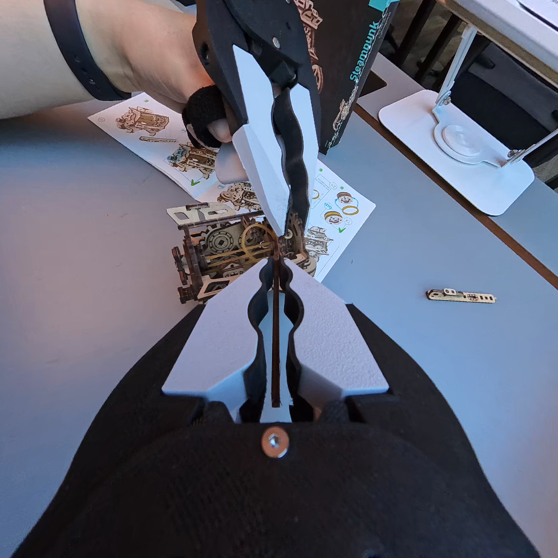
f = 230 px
The dark box at pixel (x=353, y=75) sits 21.7 cm from the camera.
The grey table at pixel (x=90, y=302) sits 18.5 cm from the camera.
Between the point at (x=340, y=139) and the point at (x=448, y=372), the greater distance from the camera belongs to the point at (x=340, y=139).
The distance between the lens and the point at (x=322, y=303) is 9.6 cm.
The image puts the point at (x=528, y=263) at a depth of 29.1 cm.
The range from the camera to the point at (x=511, y=167) is 35.5 cm.
The distance from the dark box at pixel (x=353, y=75) to the grey table at pixel (x=90, y=302) is 30.2 cm.
